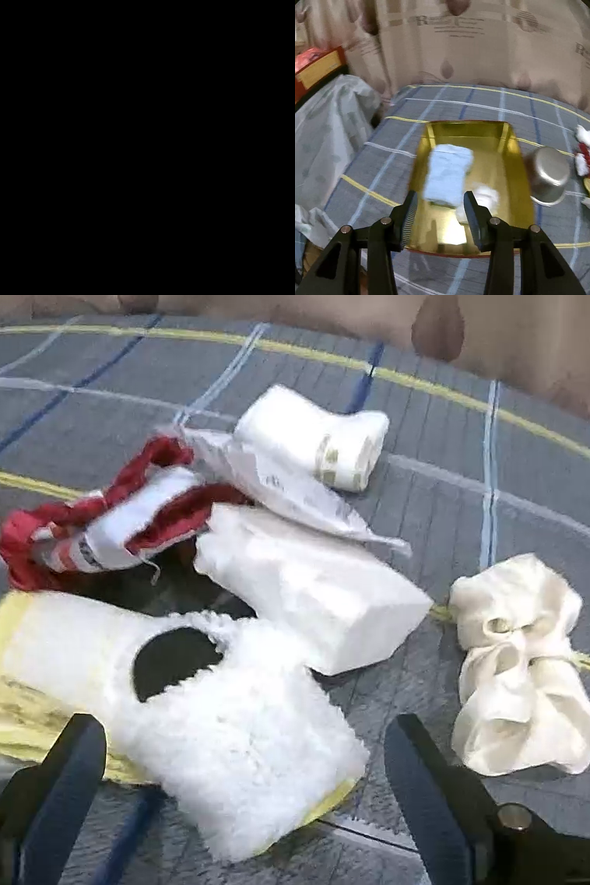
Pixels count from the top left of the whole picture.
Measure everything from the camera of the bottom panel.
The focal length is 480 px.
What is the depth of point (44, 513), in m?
0.172
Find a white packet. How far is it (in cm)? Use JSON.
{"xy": [310, 590], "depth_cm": 15.6}
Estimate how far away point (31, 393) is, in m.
0.334
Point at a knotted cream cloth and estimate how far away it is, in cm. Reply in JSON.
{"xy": [521, 668], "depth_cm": 15.4}
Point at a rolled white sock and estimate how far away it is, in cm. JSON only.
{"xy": [310, 442], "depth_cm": 25.5}
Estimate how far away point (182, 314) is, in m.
0.404
